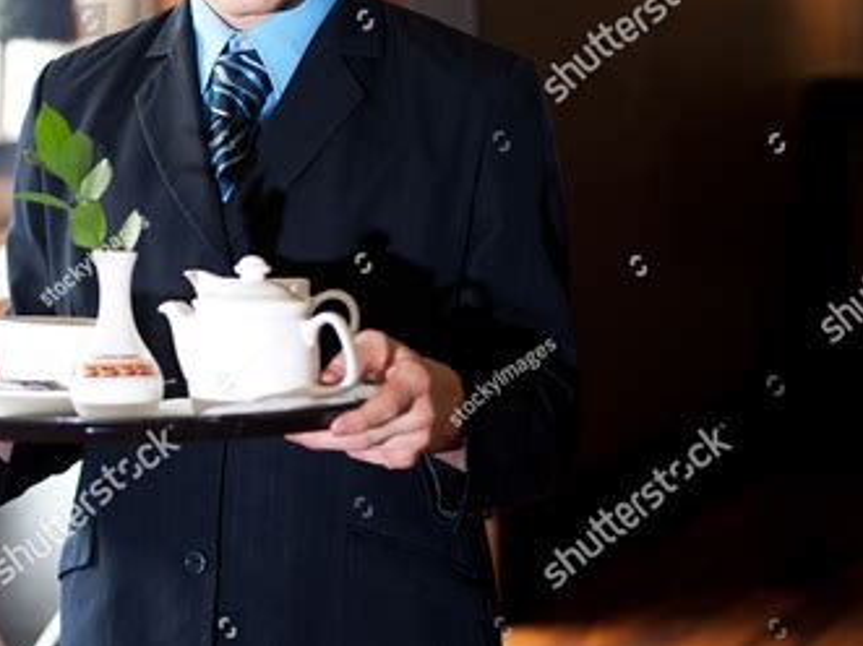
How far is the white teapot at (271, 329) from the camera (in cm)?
171.1
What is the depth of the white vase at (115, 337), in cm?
172.4
